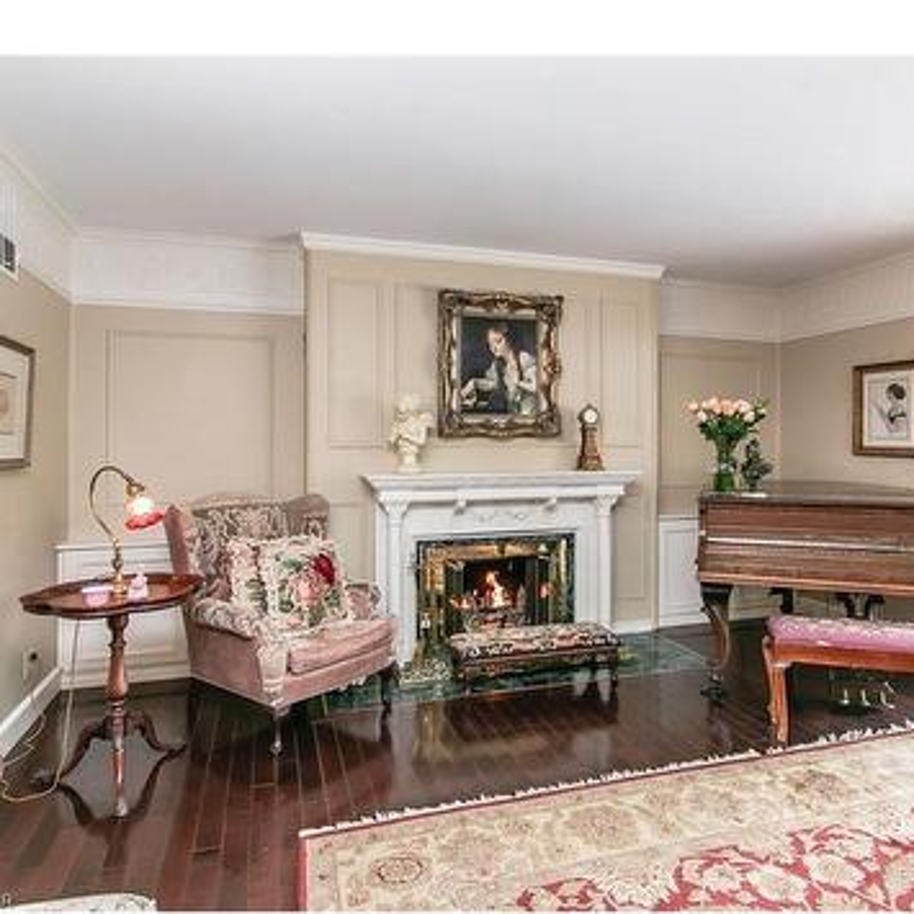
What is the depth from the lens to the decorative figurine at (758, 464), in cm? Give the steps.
Edge pixels: (756, 436), (756, 492)
Actual span across the view ≈ 35.2 cm
Span in pixels = 492 − 436 = 56 px
Focal length ≈ 660 px
Distance = focal length × actual span / span in pixels = 660 × 35.2 / 56 = 414.9 cm
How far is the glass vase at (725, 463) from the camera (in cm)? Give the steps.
Edge pixels: (726, 441), (724, 493)
Actual span across the view ≈ 31.4 cm
Span in pixels = √((726 − 724)² + (493 − 441)²) = 52 px
Distance = focal length × actual span / span in pixels = 660 × 31.4 / 52 = 398.5 cm
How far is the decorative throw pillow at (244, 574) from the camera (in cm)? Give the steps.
Edge pixels: (240, 537), (248, 609)
Actual span across the view ≈ 37.2 cm
Span in pixels = √((248 − 240)² + (609 − 537)²) = 72 px
Distance = focal length × actual span / span in pixels = 660 × 37.2 / 72 = 341.0 cm
